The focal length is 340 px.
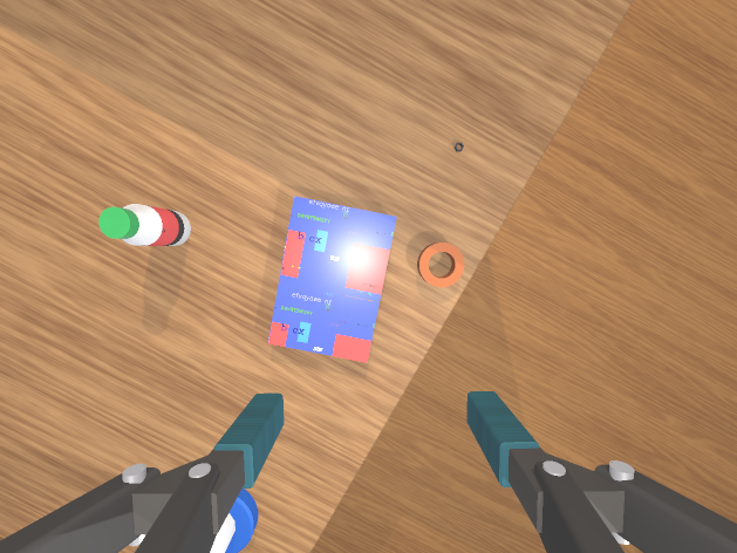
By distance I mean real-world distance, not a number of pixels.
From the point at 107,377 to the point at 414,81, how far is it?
20.99 inches

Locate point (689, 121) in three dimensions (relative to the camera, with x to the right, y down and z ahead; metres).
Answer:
(1.193, -0.577, 1.262)

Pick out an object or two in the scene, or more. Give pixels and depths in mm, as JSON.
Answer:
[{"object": "book", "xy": [331, 279], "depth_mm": 405}, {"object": "bottle", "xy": [145, 225], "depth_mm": 346}]

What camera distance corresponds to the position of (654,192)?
1285 mm

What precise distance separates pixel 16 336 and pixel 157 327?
180 mm

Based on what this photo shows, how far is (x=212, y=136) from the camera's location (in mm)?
413

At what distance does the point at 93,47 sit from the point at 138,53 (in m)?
0.054

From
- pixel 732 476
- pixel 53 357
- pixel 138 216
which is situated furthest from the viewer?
pixel 732 476

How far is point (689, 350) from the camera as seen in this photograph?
4.391 feet

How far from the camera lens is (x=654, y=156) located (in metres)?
1.274

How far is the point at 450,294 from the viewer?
429mm

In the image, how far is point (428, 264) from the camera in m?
0.407

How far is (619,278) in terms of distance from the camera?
1315 millimetres

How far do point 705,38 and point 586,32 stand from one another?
4.618ft

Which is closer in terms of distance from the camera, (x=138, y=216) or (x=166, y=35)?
(x=138, y=216)

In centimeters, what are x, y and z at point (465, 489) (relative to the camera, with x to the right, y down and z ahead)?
(39.7, 86.2, 139.4)

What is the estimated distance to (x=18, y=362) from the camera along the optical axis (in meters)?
0.440

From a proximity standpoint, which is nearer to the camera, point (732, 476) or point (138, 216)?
point (138, 216)
